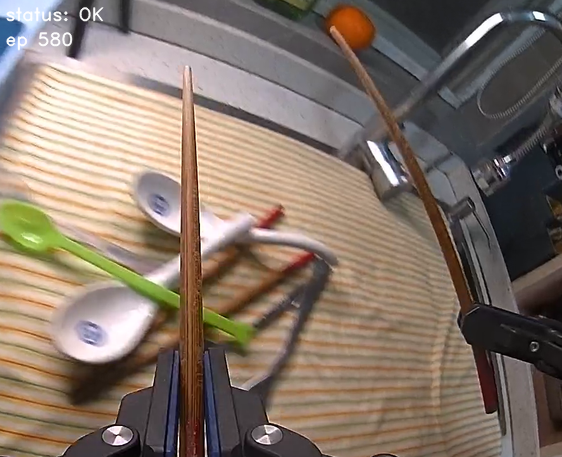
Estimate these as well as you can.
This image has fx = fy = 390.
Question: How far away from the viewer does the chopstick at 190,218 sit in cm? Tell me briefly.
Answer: 13.6 centimeters, roughly.

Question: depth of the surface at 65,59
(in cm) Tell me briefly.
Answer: The camera is 32.3 centimeters from the surface at 65,59.

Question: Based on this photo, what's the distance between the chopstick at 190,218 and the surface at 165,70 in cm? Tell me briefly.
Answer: Straight line: 33.4 centimeters.

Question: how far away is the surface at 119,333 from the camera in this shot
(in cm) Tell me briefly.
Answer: Depth: 19.1 centimeters.

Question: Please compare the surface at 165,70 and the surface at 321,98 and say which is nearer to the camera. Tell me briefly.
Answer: I'd say the surface at 165,70.

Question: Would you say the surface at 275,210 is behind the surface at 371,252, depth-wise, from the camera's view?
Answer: No

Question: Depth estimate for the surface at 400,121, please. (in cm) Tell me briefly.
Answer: Estimated at 41.7 centimeters.

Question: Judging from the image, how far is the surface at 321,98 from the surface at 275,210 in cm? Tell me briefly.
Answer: Roughly 30.3 centimeters in a straight line.

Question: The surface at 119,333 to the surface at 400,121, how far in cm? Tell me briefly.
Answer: Roughly 36.4 centimeters.

